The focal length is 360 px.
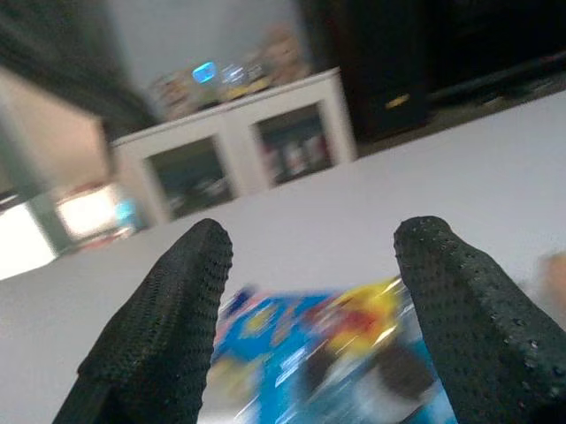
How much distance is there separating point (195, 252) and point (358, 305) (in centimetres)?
19.4

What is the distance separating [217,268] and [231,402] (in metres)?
0.151

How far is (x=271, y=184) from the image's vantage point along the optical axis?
1126mm

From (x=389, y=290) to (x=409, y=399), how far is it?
8.5 centimetres

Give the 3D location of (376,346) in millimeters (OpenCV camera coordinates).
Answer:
(55, 81, 217)

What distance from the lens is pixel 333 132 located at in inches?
42.93

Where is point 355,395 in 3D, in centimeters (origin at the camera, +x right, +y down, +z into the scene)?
(3.7, 9.8, 19.2)

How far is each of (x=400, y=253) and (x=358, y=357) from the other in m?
0.130

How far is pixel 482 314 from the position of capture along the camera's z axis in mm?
64

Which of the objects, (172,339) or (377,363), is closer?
(172,339)

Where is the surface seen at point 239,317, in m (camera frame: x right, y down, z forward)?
(-0.036, 0.081, 0.278)

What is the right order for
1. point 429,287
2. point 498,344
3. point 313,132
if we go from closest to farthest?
point 498,344, point 429,287, point 313,132

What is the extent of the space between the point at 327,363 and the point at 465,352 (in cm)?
15.9

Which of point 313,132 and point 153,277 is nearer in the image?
point 153,277

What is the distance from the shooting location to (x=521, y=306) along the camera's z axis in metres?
0.062

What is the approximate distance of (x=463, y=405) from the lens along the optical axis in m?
0.071

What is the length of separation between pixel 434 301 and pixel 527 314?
0.078 feet

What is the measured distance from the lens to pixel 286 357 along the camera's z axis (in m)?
0.227

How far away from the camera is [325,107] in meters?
1.066

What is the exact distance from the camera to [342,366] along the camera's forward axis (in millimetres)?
211

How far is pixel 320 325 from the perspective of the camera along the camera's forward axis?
0.246 m

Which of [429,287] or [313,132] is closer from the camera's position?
[429,287]

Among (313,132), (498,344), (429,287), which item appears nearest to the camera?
(498,344)
